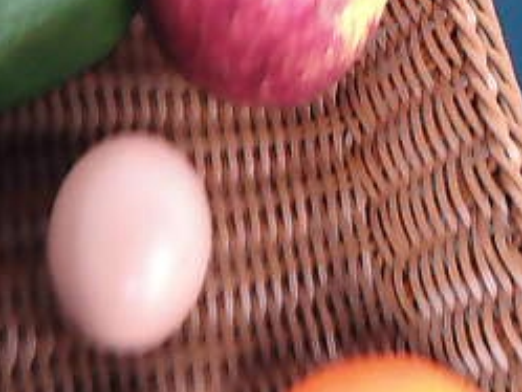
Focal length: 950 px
With pixel x increasing to the right, is the image centre's x minus the wicker basket at (388, 221)'s x-coordinate negative or positive?
Negative.
If the wrist turned the camera toward the egg at (128, 233), would it be turning left or right?
Left.
Which side of centre, left or right, is the only one the egg at (128, 233) is absent from?
Right.
